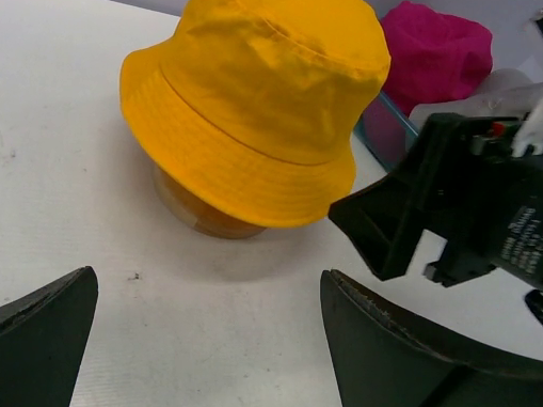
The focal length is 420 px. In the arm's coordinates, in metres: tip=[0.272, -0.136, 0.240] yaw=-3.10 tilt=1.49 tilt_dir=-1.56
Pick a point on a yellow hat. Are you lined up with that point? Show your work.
Yellow hat: pixel (245, 105)
Going straight down, the gripper lands at: (114, 403)
Offset right in the image ≈ 0.039 m
Offset up in the image ≈ 0.170 m
Image right, in the arm's axes = (cos(yaw), sin(yaw)) = (cos(-3.10), sin(-3.10)) = (-0.999, -0.042)
Image up, in the arm's axes = (-sin(yaw), cos(yaw)) = (0.042, -0.999)
Move = offset right × image right + offset up × image up = 0.039 × (-0.999, -0.042) + 0.170 × (0.042, -0.999) = (-0.032, -0.171) m
New position = tip + move = (0.272, -0.136) + (-0.032, -0.171) = (0.240, -0.307) m
Distance to move = √((-0.032)² + (-0.171)²) = 0.174 m
Lined up (within 0.02 m)? 0.174 ≥ 0.02, so no
